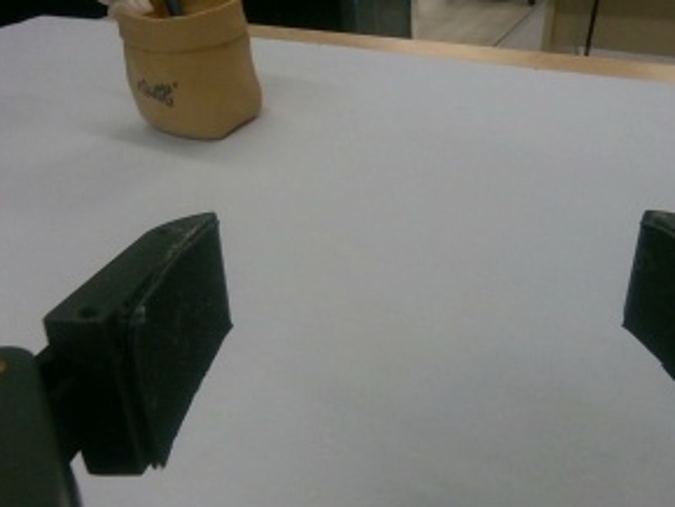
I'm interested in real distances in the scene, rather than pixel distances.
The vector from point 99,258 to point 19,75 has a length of 33 cm.
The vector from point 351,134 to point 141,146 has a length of 14 cm.
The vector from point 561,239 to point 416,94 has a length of 19 cm.
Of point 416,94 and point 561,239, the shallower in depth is point 561,239.
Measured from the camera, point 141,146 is 35 cm away.
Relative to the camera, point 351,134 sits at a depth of 33 cm.
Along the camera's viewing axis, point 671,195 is 24 cm out.
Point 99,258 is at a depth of 26 cm.
